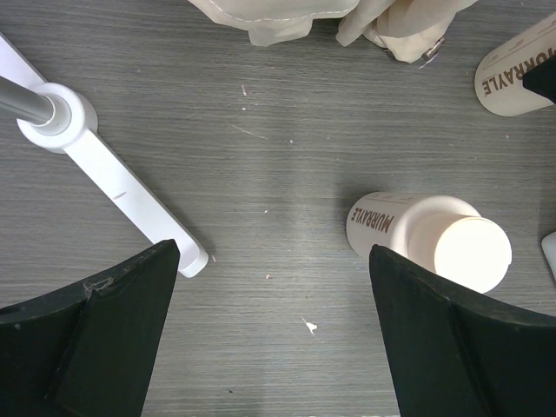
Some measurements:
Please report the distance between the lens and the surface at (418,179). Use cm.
Around 34.4 cm.
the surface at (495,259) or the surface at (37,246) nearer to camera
That would be the surface at (495,259).
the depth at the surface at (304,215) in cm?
Its depth is about 33.9 cm.
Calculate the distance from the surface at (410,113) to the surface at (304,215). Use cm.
~14.8 cm
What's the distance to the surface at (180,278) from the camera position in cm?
Maybe 33.6 cm.
